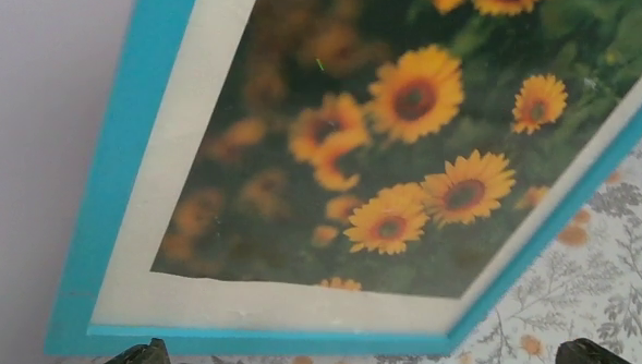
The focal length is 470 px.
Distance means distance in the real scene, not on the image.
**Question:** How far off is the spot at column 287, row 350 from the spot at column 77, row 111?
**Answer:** 280 mm.

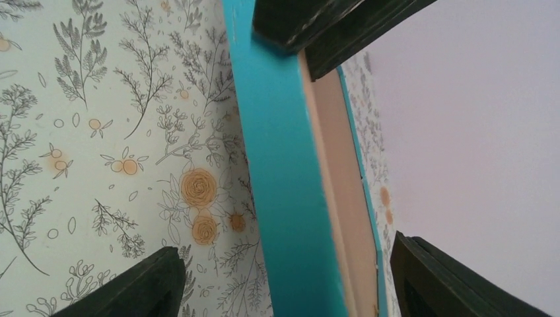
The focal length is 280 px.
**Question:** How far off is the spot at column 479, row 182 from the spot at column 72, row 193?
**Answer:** 563 mm.

